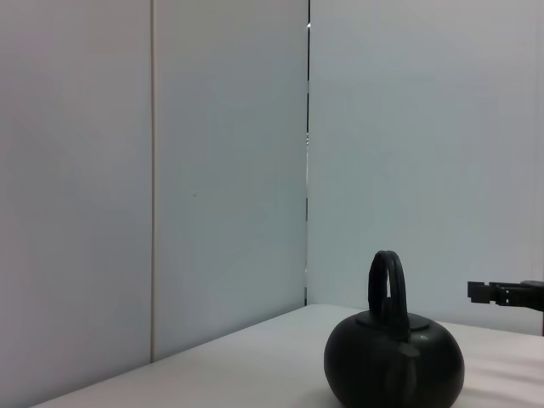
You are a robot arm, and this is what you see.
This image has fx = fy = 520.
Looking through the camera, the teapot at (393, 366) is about 436 millimeters away.
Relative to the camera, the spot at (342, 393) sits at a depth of 487 millimeters.
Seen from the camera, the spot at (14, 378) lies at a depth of 510 millimeters.
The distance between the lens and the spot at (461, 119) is 850 millimeters.
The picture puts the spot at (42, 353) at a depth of 535 millimeters.
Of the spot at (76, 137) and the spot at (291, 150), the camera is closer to the spot at (76, 137).
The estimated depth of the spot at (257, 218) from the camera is 849 millimeters.
